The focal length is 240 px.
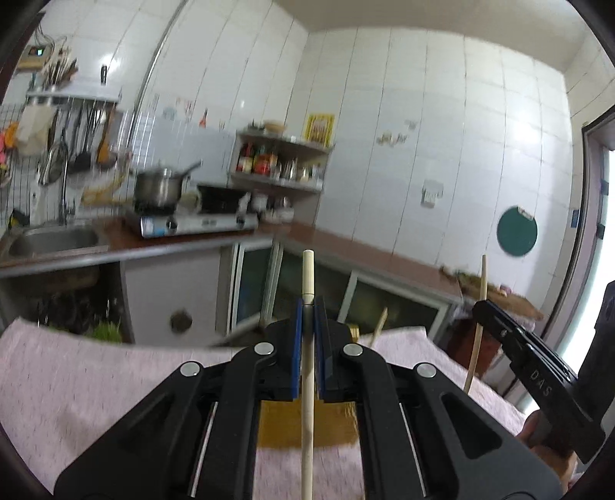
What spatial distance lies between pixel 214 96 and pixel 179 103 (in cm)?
27.9

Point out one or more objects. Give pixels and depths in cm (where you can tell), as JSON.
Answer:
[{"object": "yellow perforated utensil basket", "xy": [279, 427], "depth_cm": 21.0}, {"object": "pale wooden chopstick", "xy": [308, 269], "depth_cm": 13.1}, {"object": "sink", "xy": [54, 239]}, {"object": "pink floral cloth", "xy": [77, 377]}]

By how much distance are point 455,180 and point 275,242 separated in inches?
50.42

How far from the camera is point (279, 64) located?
164.2 cm

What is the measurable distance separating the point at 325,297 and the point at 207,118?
1384 mm

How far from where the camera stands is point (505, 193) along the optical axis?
3.826 ft

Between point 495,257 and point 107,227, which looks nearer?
point 107,227

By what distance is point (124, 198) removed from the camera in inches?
40.69

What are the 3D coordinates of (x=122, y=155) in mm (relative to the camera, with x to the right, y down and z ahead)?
(-983, -478, 909)

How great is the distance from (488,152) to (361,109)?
1026 millimetres

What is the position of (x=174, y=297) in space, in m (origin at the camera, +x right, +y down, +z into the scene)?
(-0.626, 0.244, 0.981)

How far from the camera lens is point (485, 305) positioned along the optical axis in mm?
144

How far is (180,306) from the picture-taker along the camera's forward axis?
1.02 m

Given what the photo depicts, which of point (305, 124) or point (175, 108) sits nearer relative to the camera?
point (175, 108)

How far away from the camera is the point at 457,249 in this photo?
1395 mm

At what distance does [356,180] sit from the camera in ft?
5.66

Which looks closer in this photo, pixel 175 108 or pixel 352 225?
pixel 175 108

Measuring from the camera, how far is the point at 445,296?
0.95 metres
